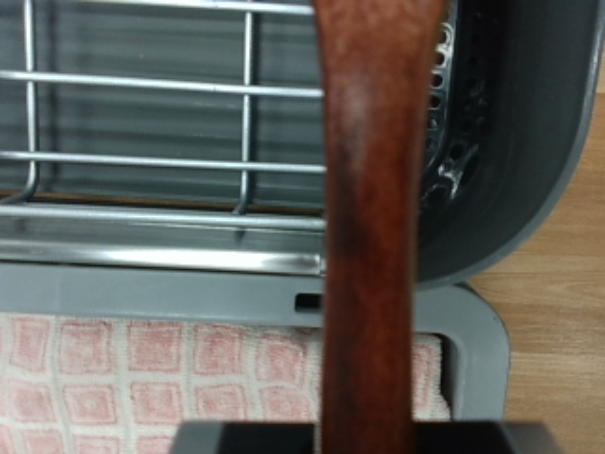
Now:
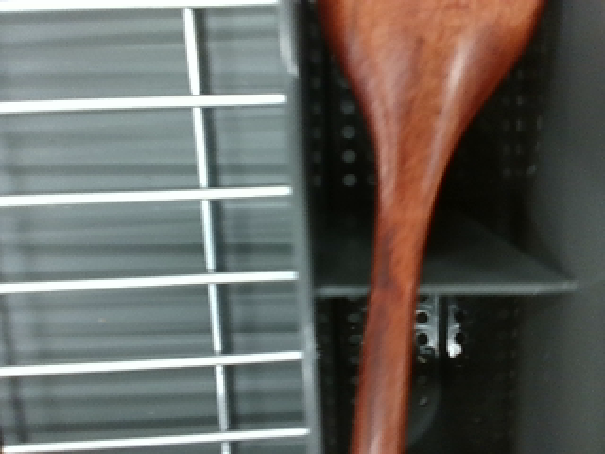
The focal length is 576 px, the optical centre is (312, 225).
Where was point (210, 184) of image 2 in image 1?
out of view
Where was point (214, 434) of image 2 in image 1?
[236, 162]
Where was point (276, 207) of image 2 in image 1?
out of view
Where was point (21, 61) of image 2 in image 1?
out of view
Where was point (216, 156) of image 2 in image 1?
out of view
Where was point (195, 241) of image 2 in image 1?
out of view
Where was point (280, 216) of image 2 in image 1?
out of view
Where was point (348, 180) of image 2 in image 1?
out of view
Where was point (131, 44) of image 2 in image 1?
out of view
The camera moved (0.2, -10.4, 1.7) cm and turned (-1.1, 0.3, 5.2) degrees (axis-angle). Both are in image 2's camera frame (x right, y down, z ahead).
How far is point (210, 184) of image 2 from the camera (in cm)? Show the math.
In image 1: out of view, so can't triangulate
Depth ≈ 20.2 cm
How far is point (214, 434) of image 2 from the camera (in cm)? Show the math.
In image 1: (236, 162)
Lens distortion: small
With the camera's turn undone = (236, 162) rotated by (1.1, -0.3, -5.2) degrees = (227, 158)
Parallax in y = 158 - 434 = -276 px
Pixels from centre = 158 - 225 = -67 px
Depth = (focal length · move down - pixels from centre · move ahead) / parallax = (576 · (-10.4) - (-67) · 1.7) / (-276) = (-5990.4 - (-113.9)) / (-276) = -5876.5 / (-276) = 21.3 cm
